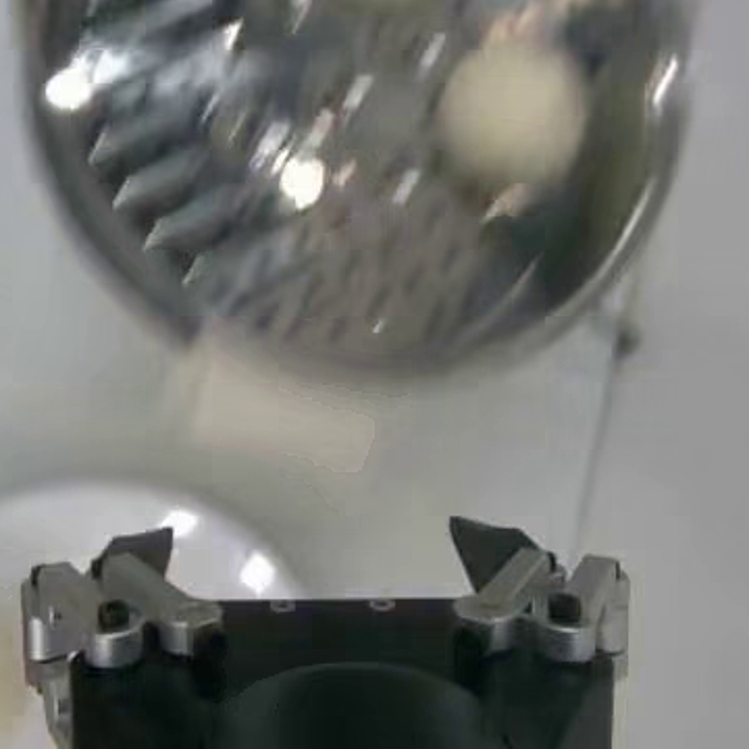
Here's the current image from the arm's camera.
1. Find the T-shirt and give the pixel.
I don't see the T-shirt anywhere in the frame.
2. Point to the steamer, then give the depth in cm.
(240, 254), 32.7 cm
3. Locate a baozi and estimate the distance from the camera (cm).
(512, 111), 33.9 cm
